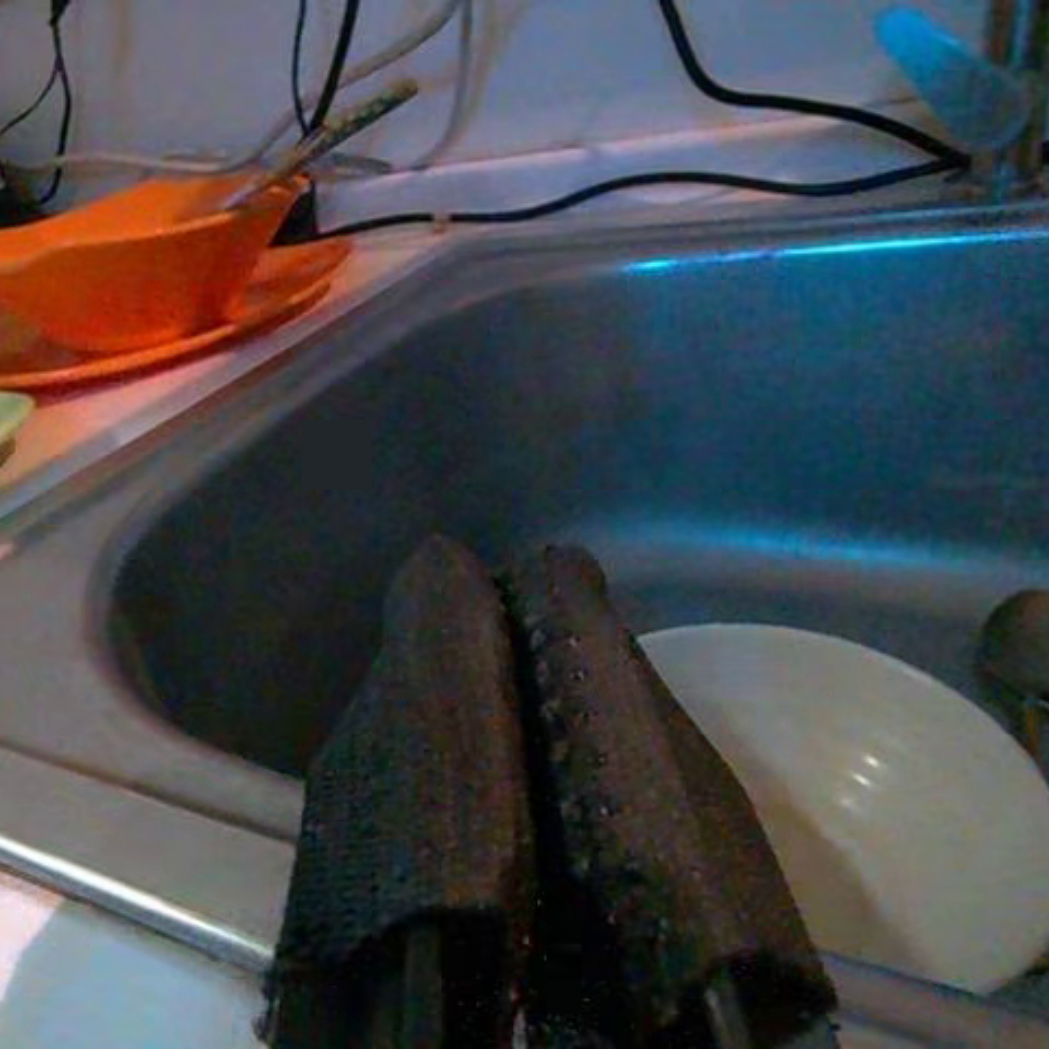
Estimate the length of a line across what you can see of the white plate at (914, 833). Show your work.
Actual span ≈ 12.3 cm
Endpoints: (795, 630), (1003, 984)
Span in the image = sqrt((1003 - 795)^2 + (984 - 630)^2) = 411 px
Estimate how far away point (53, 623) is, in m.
0.20
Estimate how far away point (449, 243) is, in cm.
47.4
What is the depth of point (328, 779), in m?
0.07
